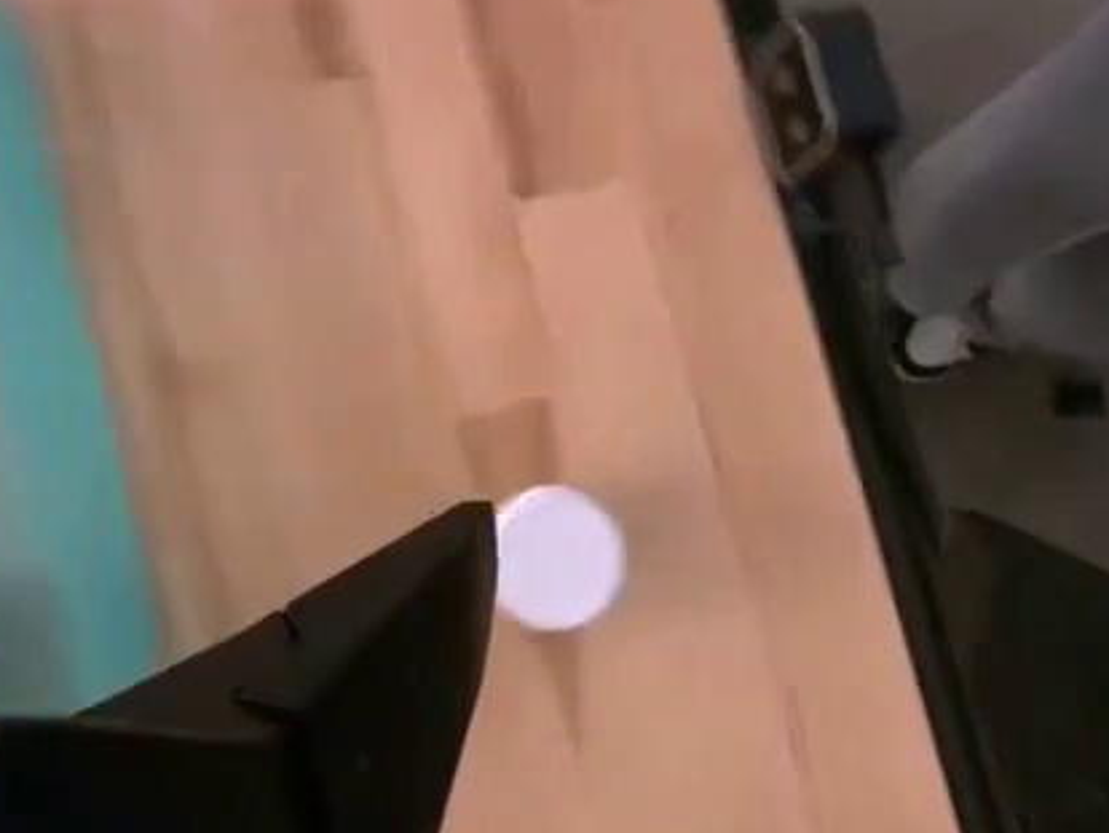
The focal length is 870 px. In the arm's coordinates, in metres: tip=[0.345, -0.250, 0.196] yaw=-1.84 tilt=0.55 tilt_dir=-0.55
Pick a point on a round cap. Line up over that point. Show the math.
Round cap: pixel (574, 595)
Spot straight below the gripper: (604, 558)
Error right in the image ~ -0.008 m
Error up in the image ~ -0.011 m
Image right, in the arm's axes = (cos(yaw), sin(yaw)) = (cos(-1.84), sin(-1.84)) = (-0.266, -0.964)
Image up, in the arm's axes = (-sin(yaw), cos(yaw)) = (0.964, -0.266)
Move = error right * image right + error up * image up = -0.008 * (-0.266, -0.964) + (-0.011) * (0.964, -0.266) = (-0.008, 0.011) m
New position = tip + move = (0.345, -0.250) + (-0.008, 0.011) = (0.337, -0.239) m
Length of the move = sqrt((-0.008)**2 + 0.011**2) = 0.014 m
Lined up before moving (within 0.02 m)? 0.014 < 0.02, so yes
